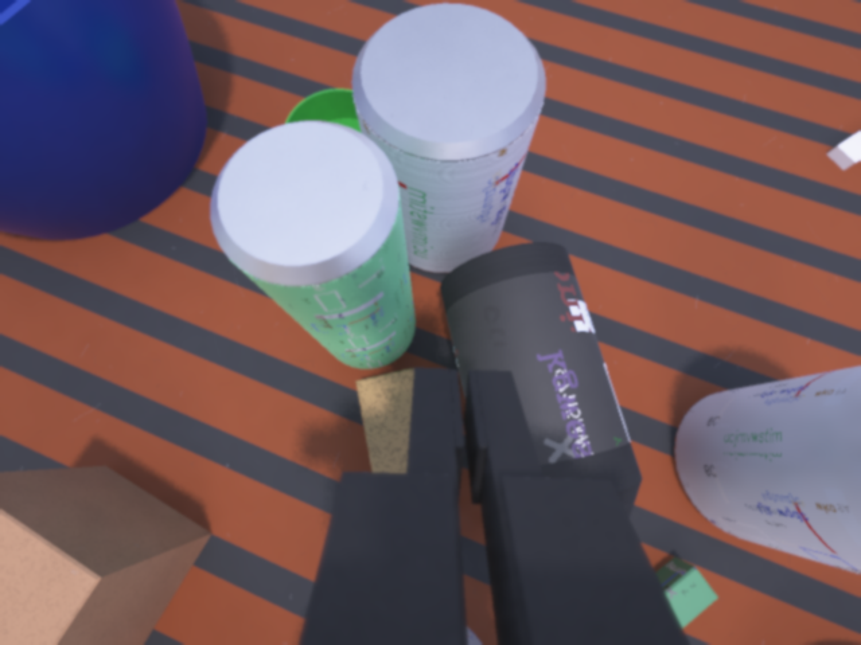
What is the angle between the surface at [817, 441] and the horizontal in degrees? 90
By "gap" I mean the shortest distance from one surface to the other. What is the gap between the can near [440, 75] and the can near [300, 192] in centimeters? 1.7
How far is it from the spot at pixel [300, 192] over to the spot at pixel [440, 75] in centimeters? 8.0
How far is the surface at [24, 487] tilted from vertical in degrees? 0
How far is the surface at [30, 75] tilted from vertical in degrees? 4
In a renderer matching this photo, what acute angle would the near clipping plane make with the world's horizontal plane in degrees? 16
